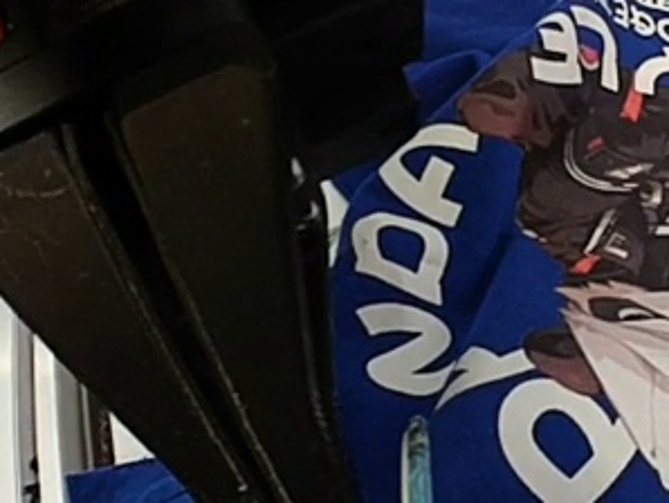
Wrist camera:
distance camera the point at (580, 272)
(A) 127 millimetres
(B) 218 millimetres
Answer: (B)
Determine whether the point at (59, 97) is positioned at a distance of less than 40 millimetres from the camera.
(A) Yes
(B) No
Answer: (B)
Of the point at (488, 468) and the point at (292, 250), is the latter farther from the camera?
(A) No
(B) Yes
Answer: (A)
Which is nearest the camera out of the point at (355, 394) and the point at (28, 450)?
(A) the point at (355, 394)
(B) the point at (28, 450)
Answer: (A)
Tell me if the point at (398, 337) is nearer to the camera than 500 millimetres.
(A) Yes
(B) No
Answer: (A)
